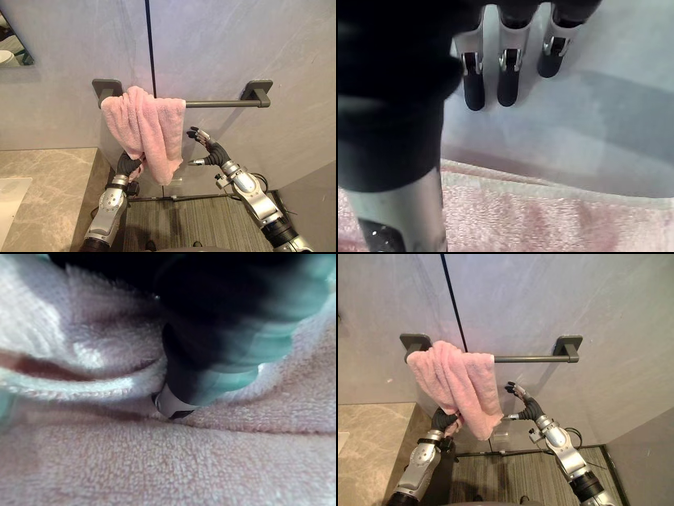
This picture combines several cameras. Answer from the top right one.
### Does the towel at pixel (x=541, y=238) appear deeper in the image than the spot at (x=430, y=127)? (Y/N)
Y

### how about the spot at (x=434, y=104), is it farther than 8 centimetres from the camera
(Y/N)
N

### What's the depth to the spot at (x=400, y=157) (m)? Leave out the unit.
0.060

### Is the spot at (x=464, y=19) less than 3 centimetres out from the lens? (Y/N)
N

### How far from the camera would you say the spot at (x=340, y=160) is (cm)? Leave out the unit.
5.6

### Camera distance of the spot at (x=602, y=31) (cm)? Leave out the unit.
14.5

